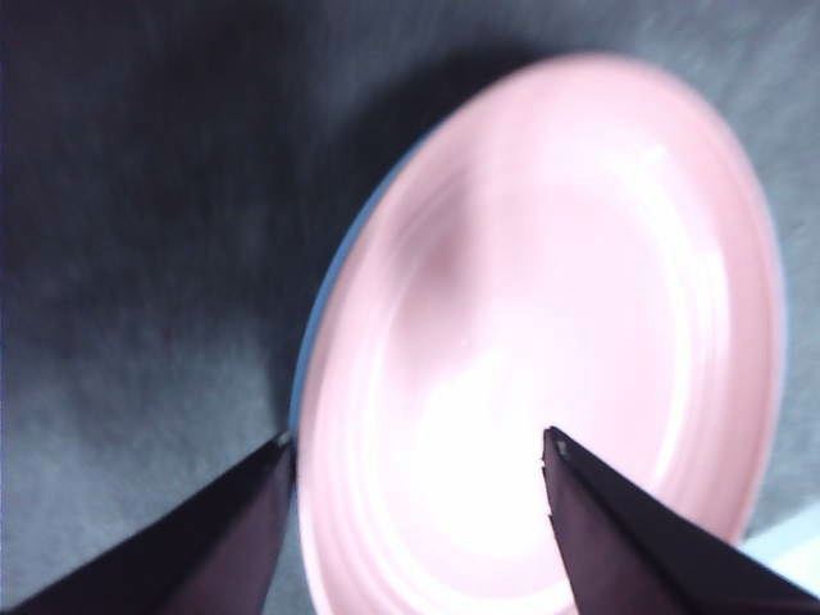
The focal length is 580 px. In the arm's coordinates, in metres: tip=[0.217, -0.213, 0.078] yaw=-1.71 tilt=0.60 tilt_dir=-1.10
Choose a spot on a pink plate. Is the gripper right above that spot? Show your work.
Pink plate: at (561, 265)
Spot straight below the gripper: (358, 417)
Gap right in the picture ≈ 0.075 m
Gap up in the picture ≈ 0.042 m
Picture right, in the arm's axes = (cos(yaw), sin(yaw)) = (cos(-1.71), sin(-1.71)) = (-0.139, -0.990)
Picture up, in the arm's axes = (-sin(yaw), cos(yaw)) = (0.990, -0.139)
Move = gap right * picture right + gap up * picture up = 0.075 * (-0.139, -0.990) + 0.042 * (0.990, -0.139) = (0.031, -0.080) m
New position = tip + move = (0.217, -0.213) + (0.031, -0.080) = (0.248, -0.293) m
Length of the move = sqrt(0.031^2 + (-0.080)^2) = 0.086 m
Lined up (within 0.02 m)? 0.086 >= 0.02, so no
